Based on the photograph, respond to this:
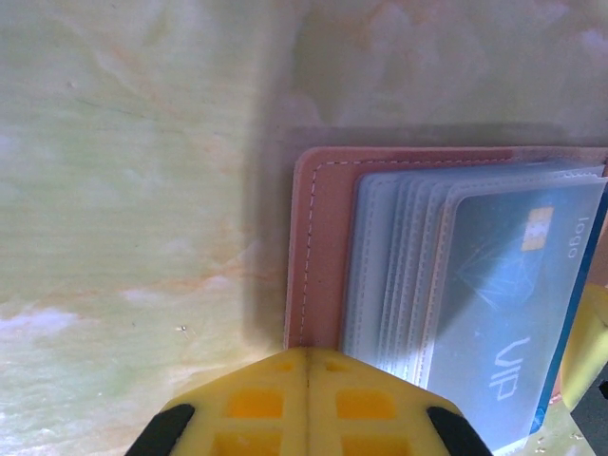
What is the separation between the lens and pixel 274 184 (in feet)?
0.255

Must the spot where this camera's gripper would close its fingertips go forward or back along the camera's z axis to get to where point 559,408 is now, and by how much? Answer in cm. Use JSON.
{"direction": "forward", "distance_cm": 7.1}

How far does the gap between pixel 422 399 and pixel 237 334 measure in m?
0.042

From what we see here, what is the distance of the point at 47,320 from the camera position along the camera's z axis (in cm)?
6.9

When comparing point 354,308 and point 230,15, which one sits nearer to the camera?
point 230,15

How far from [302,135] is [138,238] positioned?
0.125ft

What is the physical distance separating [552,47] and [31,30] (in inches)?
4.49

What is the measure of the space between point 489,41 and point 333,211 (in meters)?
0.056

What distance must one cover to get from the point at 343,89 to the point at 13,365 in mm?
83

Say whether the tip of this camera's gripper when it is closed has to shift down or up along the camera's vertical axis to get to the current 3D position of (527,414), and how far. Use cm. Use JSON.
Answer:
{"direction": "down", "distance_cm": 2.9}

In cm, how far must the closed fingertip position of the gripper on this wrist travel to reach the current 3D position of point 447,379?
3.7

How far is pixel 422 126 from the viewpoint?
3.46 inches

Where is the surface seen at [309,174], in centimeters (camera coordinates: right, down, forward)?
(0.1, -1.1, 7.8)

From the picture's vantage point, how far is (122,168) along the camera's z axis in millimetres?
66

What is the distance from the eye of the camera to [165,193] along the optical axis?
7.0cm

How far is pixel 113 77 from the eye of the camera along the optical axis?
61mm

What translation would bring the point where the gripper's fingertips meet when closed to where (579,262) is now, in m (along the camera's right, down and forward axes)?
(0.074, -0.020, 0.005)

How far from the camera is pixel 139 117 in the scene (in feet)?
0.210

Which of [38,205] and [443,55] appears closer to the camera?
[38,205]

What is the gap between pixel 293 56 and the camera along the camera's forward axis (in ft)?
0.233

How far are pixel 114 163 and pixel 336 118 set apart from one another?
44 mm

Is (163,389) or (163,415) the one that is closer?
(163,415)

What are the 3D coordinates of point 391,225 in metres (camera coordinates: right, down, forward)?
(0.019, 0.000, 0.083)

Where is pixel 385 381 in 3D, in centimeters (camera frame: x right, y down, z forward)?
(1.6, 3.0, 7.3)

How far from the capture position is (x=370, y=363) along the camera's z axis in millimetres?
92
